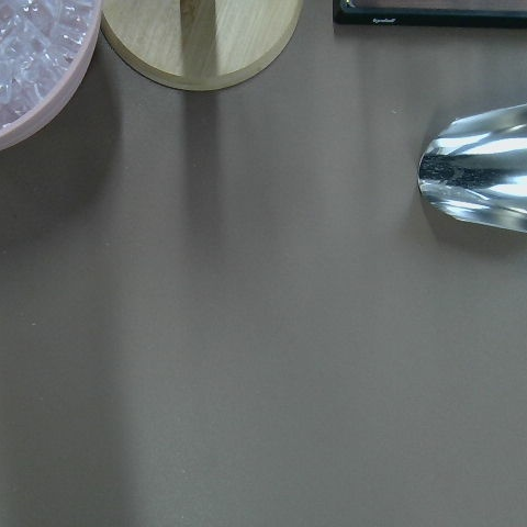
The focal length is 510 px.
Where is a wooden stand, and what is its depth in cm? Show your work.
Pixel: (188, 44)
Edge pixels: (111, 45), (286, 45)
Apparent size = 286 - 111 = 175 px
Real size ≈ 12.5 cm
Depth = focal length * real size / apparent size = 510 * 12.5 / 175 = 36.4 cm
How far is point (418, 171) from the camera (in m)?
0.370
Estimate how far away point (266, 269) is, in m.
0.366
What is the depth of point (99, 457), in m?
0.358
